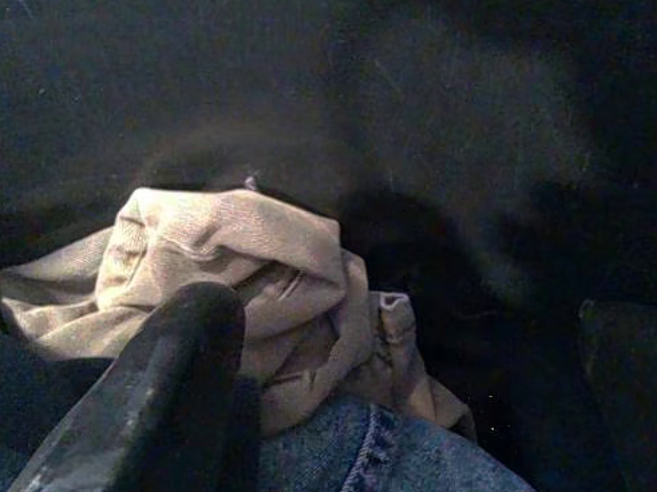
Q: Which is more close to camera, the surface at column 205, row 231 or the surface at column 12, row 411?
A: surface at column 12, row 411
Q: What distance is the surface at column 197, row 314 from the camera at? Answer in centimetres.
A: 9.0
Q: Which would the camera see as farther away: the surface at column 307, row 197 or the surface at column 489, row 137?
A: surface at column 307, row 197
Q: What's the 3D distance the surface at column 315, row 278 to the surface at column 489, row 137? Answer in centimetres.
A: 5.7
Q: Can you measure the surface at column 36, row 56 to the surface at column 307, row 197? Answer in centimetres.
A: 7.1
